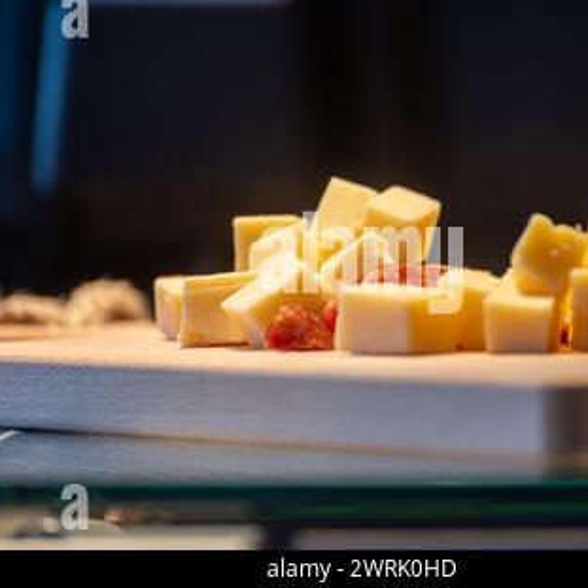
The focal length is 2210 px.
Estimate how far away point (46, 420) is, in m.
0.473
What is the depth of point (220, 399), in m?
0.437
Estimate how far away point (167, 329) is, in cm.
56.1
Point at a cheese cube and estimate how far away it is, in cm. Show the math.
Location: (394, 320)
Endpoints: (339, 314), (458, 326)
Apparent span = √((458 - 339)² + (326 - 314)²) = 120 px
True span ≈ 2.5 cm
Depth = focal length · true span / apparent span = 2210 · 2.5 / 120 = 46.0 cm
